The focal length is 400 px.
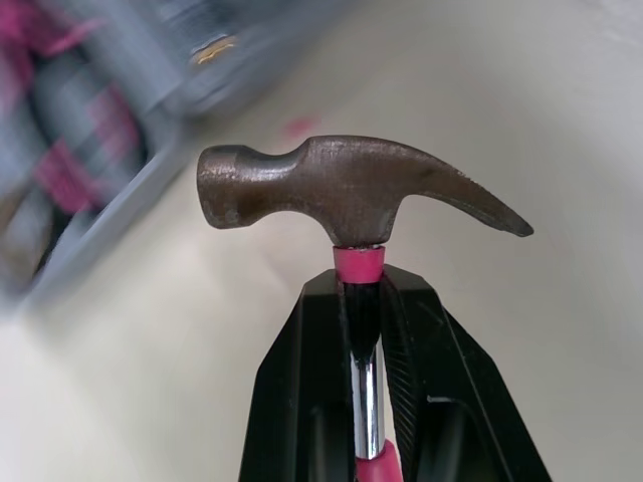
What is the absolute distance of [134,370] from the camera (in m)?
0.146

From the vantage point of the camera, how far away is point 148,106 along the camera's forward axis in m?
0.124

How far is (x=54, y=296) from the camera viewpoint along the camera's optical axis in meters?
0.151

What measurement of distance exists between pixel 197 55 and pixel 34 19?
6.5 centimetres

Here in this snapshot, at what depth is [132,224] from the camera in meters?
0.140

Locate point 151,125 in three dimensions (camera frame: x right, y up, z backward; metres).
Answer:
(-0.054, 0.037, -0.123)

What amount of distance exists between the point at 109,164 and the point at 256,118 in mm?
52

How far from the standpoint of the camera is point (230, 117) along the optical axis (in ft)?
0.424

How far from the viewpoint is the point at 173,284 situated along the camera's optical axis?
0.139 m

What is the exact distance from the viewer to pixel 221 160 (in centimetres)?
8.3

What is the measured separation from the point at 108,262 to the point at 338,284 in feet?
0.331

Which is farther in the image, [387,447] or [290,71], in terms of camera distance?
[290,71]

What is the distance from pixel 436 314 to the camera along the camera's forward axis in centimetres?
7.3

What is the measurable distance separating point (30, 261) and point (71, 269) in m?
0.013

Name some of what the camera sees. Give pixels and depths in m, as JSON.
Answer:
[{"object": "hammer", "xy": [342, 192], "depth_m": 0.084}]

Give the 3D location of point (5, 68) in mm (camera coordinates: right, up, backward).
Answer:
(-109, 60, -133)

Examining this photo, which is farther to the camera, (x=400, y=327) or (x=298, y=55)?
(x=298, y=55)

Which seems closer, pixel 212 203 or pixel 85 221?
pixel 212 203
